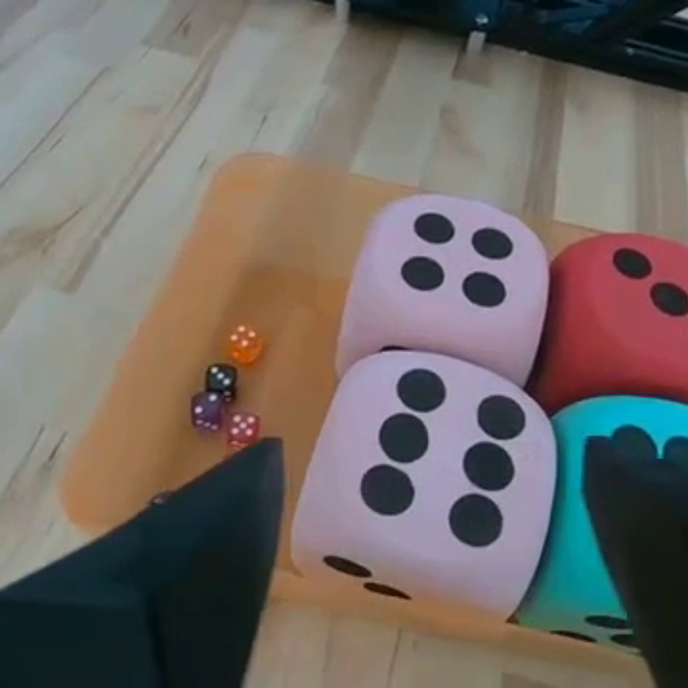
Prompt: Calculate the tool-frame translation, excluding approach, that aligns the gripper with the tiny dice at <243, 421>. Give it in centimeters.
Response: You'd move 7 centimeters left and 7 centimeters down.

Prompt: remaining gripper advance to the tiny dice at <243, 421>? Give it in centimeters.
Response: Estimated 15 centimeters.

